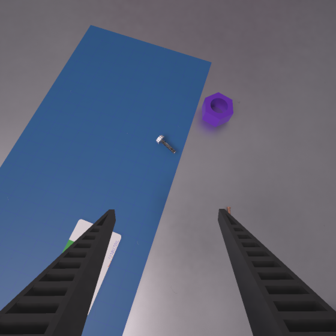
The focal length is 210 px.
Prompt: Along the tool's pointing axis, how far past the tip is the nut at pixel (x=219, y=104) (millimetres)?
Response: 177 millimetres

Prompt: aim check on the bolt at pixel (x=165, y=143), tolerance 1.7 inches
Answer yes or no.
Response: yes

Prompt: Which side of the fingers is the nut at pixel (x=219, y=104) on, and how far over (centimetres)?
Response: 7.7 centimetres right

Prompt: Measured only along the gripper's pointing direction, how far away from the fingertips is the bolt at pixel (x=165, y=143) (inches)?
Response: 5.1 inches

